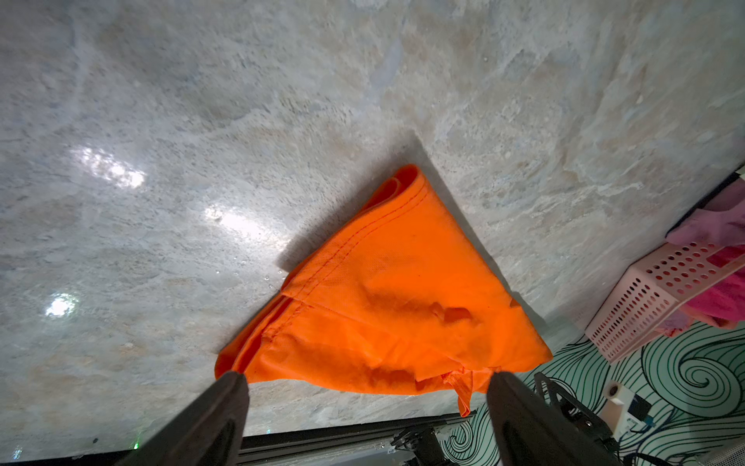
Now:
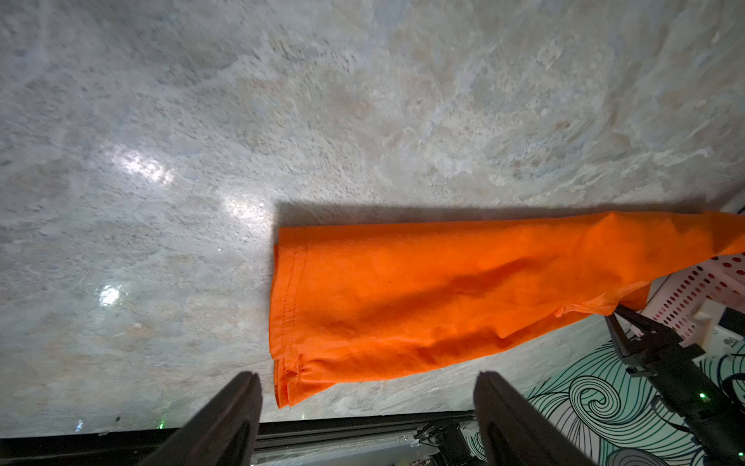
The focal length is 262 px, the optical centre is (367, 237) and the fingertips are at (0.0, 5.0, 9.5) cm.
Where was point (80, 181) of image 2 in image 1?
[92, 213]
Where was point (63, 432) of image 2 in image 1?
[34, 457]
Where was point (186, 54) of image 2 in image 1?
[205, 107]
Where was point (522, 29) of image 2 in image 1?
[489, 92]
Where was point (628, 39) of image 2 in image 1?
[572, 100]
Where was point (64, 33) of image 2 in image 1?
[97, 90]
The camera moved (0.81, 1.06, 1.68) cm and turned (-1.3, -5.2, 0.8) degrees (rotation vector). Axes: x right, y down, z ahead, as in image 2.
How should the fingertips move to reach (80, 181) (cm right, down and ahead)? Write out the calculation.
In image 1: (92, 213)
Lens distortion: small
Corrected for the turn = (92, 213) rotated by (1.3, 5.2, -0.8) degrees = (137, 213)
Disparity in x = 137 - 80 = 57 px
Pixels from centre = 137 - 367 = -230 px
Depth = (focal length · move right - pixels from centre · move ahead) / disparity = (262 · 0.81 - (-230) · 1.68) / 57 = (212.22 - (-386.4)) / 57 = 598.62 / 57 = 10.5 cm
Right of the camera ≈ -11.6 cm
Down from the camera ≈ -2.1 cm
From the fingertips = (right, down, depth) - fingertips = (-11.6, -2.1, 10.5) - (0.0, 5.0, 9.5) = (-11.6, -7.1, 1.0) cm
Would closing now pinch that exact spot? no
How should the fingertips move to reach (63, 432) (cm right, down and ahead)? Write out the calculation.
In image 1: (34, 457)
Lens distortion: small
Corrected for the turn = (34, 457) rotated by (1.3, 5.2, -0.8) degrees = (97, 430)
Disparity in x = 97 - 63 = 34 px
Pixels from centre = 97 - 367 = -270 px
Depth = (focal length · move right - pixels from centre · move ahead) / disparity = (262 · 0.81 - (-270) · 1.68) / 34 = (212.22 - (-453.6)) / 34 = 665.82 / 34 = 19.6 cm
Right of the camera ≈ -23.0 cm
Down from the camera ≈ 13.8 cm
From the fingertips = (right, down, depth) - fingertips = (-23.0, 13.8, 19.6) - (0.0, 5.0, 9.5) = (-23.0, 8.8, 10.1) cm
Would closing now pinch that exact spot? no
